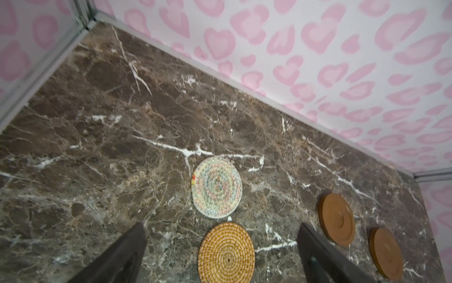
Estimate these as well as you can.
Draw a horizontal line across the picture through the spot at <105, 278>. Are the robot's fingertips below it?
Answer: no
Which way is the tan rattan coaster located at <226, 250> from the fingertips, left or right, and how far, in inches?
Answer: right: 0.5 in
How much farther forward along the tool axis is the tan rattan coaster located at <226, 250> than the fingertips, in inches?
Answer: 4.2 in
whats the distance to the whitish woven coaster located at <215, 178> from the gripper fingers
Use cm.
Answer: 21.5 cm
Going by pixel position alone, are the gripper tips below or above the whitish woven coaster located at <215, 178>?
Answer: below
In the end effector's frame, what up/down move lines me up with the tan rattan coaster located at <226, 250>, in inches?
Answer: down: 7.7 in
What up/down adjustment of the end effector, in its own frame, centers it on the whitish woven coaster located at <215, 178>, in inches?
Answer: down: 4.4 in
